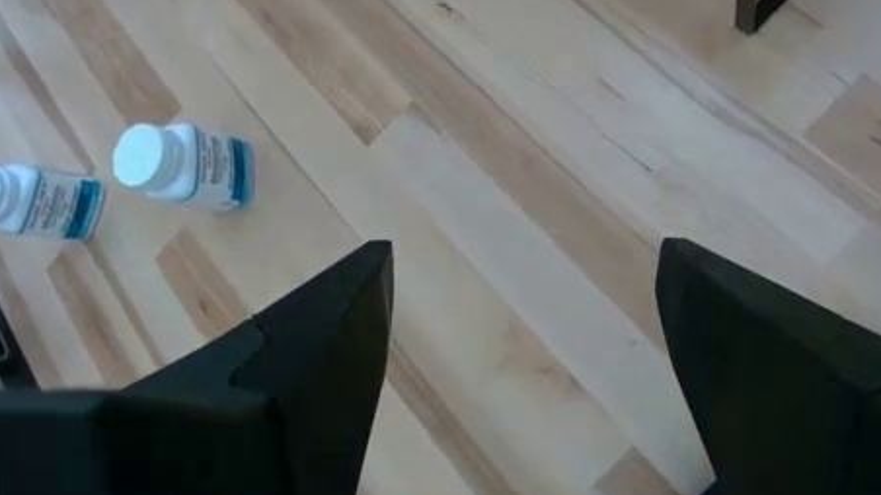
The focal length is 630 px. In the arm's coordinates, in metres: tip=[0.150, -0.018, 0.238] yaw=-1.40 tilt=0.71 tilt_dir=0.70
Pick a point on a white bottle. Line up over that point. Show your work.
White bottle: at (186, 164)
Spot straight below the gripper: (680, 300)
Error right in the image ≈ -0.278 m
Error up in the image ≈ 0.082 m
Image right, in the arm's axes = (cos(yaw), sin(yaw)) = (cos(-1.40), sin(-1.40)) = (0.170, -0.985)
Image up, in the arm's axes = (-sin(yaw), cos(yaw)) = (0.985, 0.170)
Move = error right × image right + error up × image up = -0.278 × (0.170, -0.985) + 0.082 × (0.985, 0.170) = (0.034, 0.288) m
New position = tip + move = (0.150, -0.018) + (0.034, 0.288) = (0.184, 0.270) m
Distance to move = √(0.034² + 0.288²) = 0.290 m
Lined up to begin with (within 0.02 m)? 0.290 ≥ 0.02, so no
